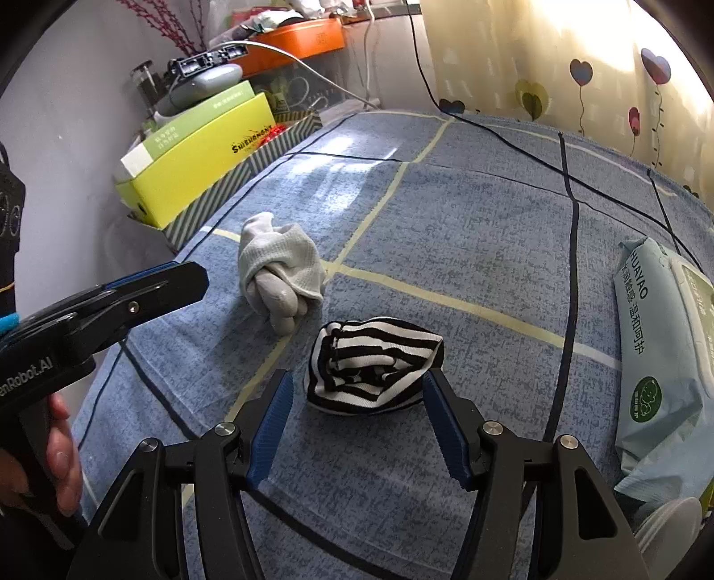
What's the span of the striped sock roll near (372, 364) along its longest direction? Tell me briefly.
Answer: It measures roughly 70 mm.
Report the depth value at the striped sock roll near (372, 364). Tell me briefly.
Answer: Looks like 127 mm.
